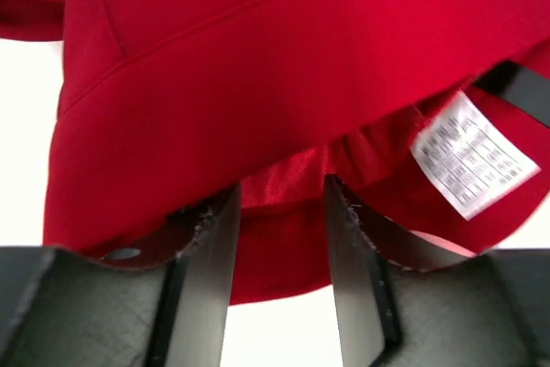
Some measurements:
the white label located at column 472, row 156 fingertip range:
7 centimetres
